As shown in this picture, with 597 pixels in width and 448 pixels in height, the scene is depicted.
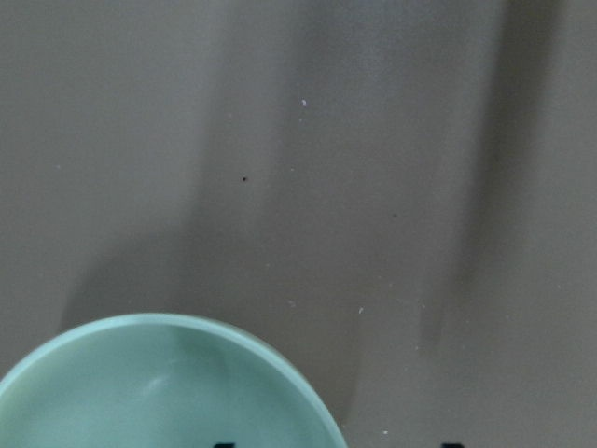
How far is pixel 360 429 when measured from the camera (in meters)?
0.194

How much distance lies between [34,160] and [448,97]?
0.193 m

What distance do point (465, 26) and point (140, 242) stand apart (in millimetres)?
178

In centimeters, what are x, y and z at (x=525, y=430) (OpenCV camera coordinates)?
(10.1, 9.3, 19.1)

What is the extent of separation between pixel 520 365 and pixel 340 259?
0.093 meters

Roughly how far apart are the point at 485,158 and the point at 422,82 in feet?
0.146

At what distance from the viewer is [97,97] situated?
201 millimetres

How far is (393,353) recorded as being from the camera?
19.4cm

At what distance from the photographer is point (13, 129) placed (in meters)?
0.202

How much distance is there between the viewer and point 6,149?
0.662 ft

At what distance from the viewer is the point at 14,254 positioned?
201 mm

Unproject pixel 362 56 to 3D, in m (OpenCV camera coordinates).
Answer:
(0.029, -0.076, 0.197)

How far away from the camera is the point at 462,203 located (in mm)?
194

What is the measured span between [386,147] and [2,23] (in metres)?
0.190

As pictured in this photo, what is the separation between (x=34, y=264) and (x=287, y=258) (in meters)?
0.118

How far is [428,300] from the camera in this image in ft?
0.635

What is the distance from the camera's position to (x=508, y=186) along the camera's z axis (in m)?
0.193

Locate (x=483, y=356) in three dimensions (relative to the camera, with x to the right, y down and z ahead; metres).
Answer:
(0.082, 0.060, 0.192)
